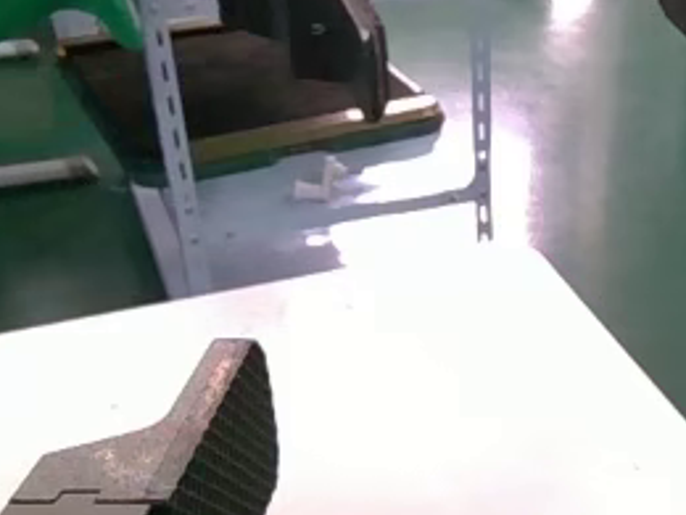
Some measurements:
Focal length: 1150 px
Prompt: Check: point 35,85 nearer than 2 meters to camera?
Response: No.

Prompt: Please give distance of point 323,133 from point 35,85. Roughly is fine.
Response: 1.5 meters.

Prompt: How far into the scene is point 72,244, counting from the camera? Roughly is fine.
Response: 2.5 meters.

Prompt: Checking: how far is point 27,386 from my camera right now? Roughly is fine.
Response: 1.0 meters.

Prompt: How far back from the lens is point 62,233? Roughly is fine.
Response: 2.5 meters.

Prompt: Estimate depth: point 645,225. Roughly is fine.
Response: 2.6 meters.

